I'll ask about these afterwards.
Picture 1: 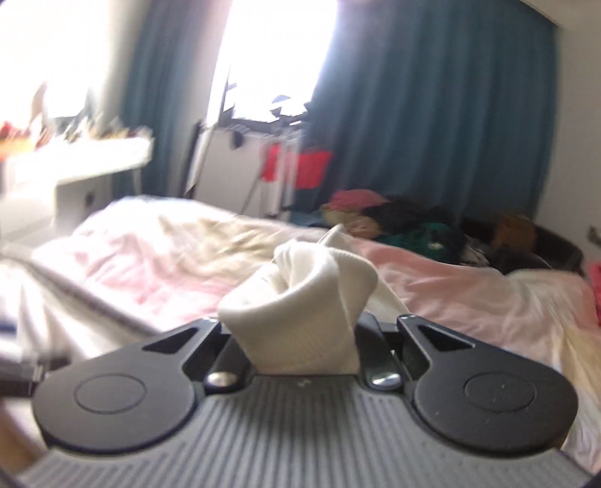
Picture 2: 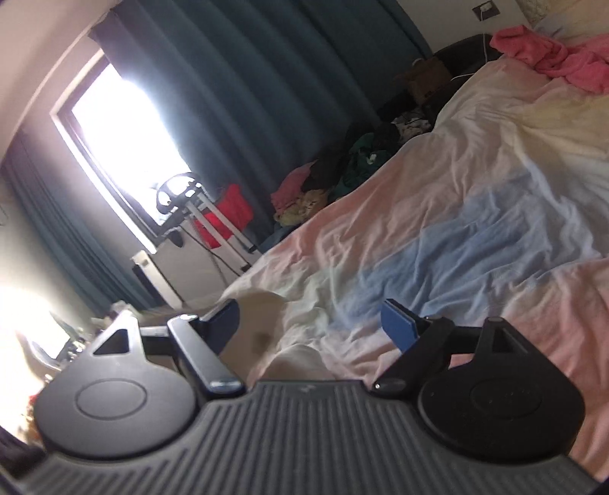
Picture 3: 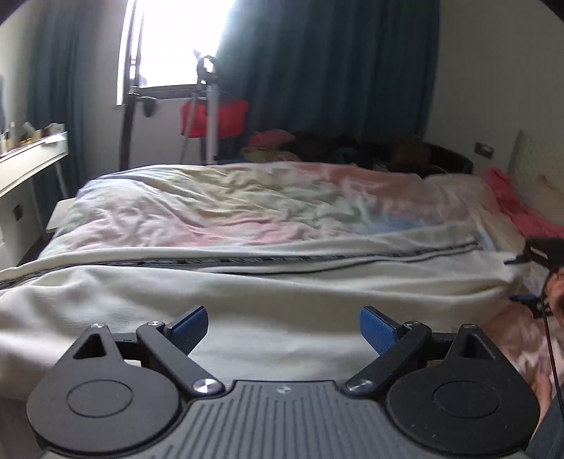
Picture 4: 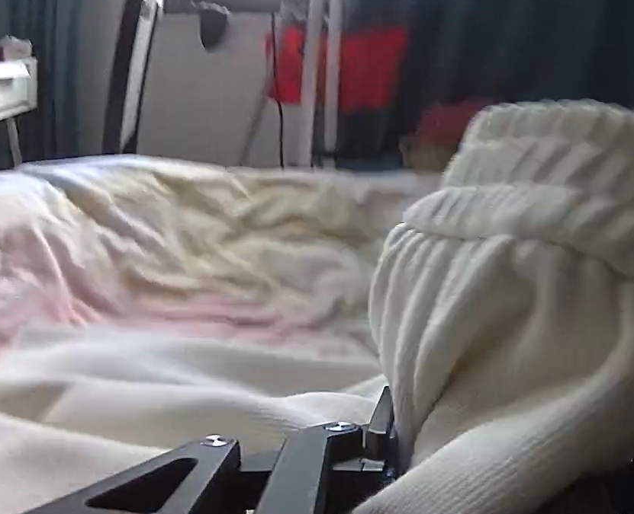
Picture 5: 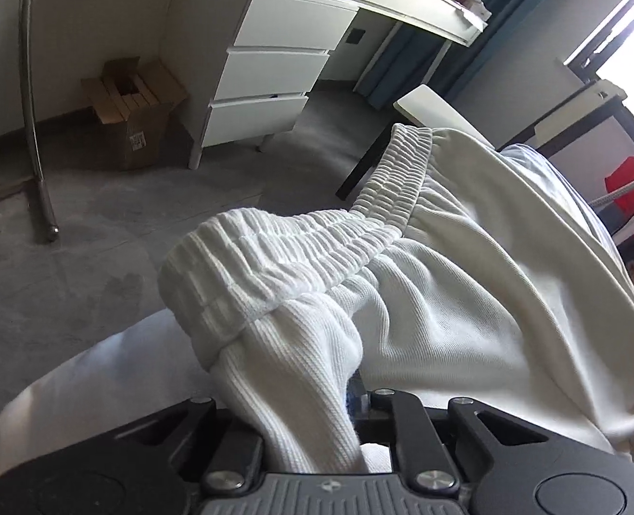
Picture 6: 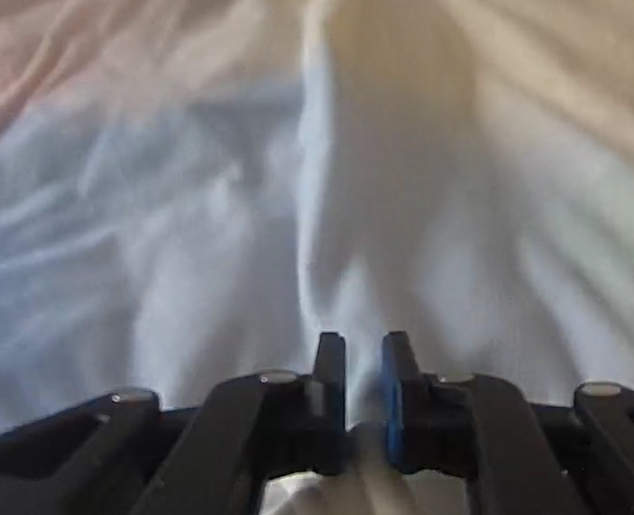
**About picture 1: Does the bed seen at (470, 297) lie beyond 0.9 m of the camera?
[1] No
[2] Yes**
1

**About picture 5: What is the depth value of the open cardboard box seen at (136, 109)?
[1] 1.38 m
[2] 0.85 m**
2

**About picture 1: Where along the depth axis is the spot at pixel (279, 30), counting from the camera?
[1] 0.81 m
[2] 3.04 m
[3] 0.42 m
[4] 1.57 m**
4

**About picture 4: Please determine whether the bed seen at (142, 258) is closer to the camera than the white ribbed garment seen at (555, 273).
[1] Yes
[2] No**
2

